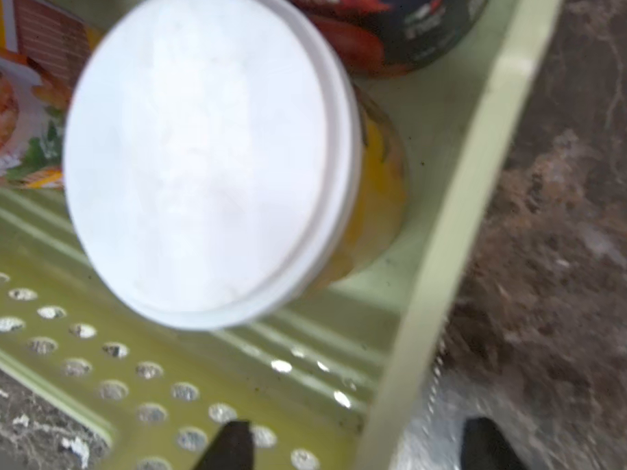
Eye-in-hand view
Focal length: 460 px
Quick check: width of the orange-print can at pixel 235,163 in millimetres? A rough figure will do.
~65 millimetres

